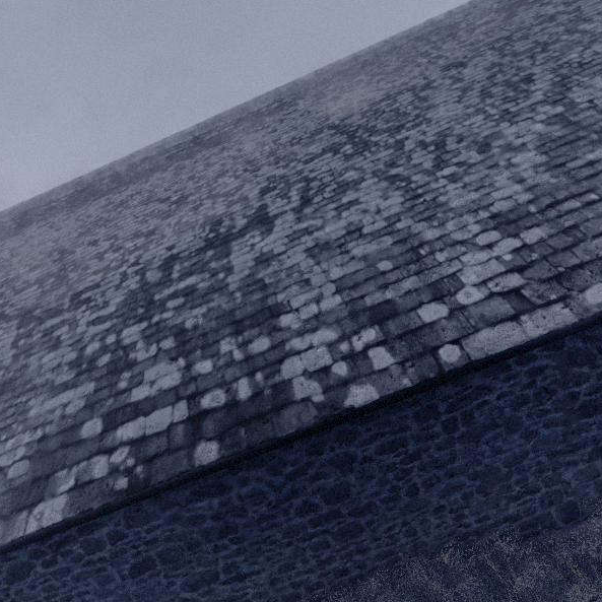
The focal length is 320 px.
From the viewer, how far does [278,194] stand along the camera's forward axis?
661 centimetres

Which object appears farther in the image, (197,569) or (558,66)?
(558,66)

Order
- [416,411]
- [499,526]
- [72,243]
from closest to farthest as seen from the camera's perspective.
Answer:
[416,411] → [499,526] → [72,243]

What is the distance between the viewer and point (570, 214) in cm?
448

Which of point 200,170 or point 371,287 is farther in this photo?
point 200,170

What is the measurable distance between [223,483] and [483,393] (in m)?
3.49

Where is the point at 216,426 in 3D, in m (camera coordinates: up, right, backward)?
(-1.62, -1.08, -4.17)

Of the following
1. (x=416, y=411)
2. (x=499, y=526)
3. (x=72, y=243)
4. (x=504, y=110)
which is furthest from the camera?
(x=72, y=243)

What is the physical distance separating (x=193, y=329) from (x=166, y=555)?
3084 millimetres

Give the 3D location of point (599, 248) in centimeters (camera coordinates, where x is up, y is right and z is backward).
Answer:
(67, 379, -411)

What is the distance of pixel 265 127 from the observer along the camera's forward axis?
28.1 feet

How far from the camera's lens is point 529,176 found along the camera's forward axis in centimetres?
504

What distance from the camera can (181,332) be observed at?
17.1 ft

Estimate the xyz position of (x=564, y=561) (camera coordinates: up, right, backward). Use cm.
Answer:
(-319, 323, -395)

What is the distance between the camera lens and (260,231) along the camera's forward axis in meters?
6.09

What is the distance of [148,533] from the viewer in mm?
4309

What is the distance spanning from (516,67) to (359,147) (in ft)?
11.9

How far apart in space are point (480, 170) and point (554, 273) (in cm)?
225

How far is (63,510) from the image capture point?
13.4 feet

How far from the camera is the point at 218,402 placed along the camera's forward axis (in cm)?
436

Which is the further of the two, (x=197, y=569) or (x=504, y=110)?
(x=504, y=110)

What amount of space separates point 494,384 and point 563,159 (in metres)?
3.77

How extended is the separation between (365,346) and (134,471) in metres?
3.35
